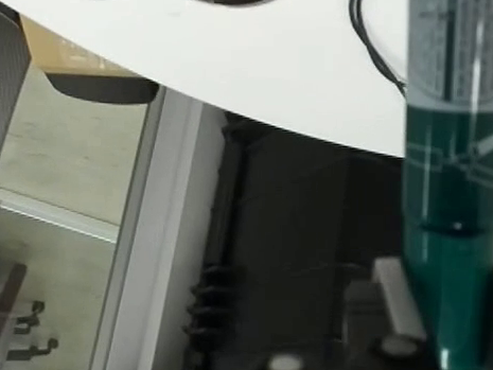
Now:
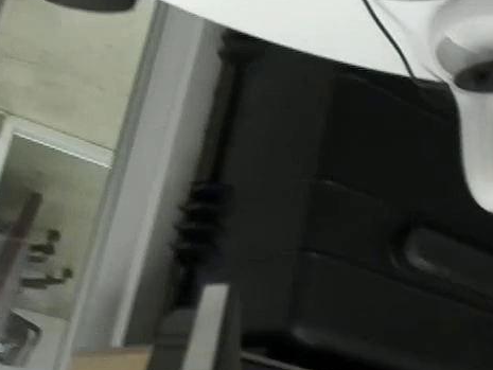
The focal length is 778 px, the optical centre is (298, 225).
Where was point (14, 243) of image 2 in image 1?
[0, 318]
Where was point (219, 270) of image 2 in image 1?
[237, 355]
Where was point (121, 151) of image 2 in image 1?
[125, 228]
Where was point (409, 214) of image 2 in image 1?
hidden
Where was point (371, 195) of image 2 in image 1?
hidden
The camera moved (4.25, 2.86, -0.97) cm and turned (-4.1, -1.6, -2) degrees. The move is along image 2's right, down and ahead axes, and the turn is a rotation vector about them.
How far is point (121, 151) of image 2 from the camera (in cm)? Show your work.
In image 1: (125, 228)
Lens distortion: small
Without the rotation = (125, 228) rotated by (4.1, 1.6, 2) degrees = (148, 167)
Shift in x = 148 - 121 = 27 px
Pixels from centre = 148 - 298 = -150 px
Depth = (focal length * move right - pixels from centre * move ahead) / shift = (778 * 4.25 - (-150) * (-0.97)) / 27 = (3306.5 - 145.5) / 27 = 3161 / 27 = 117.1 cm
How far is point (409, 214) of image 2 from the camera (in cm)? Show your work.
In image 1: hidden, so can't triangulate
Estimated depth ≈ 85.3 cm
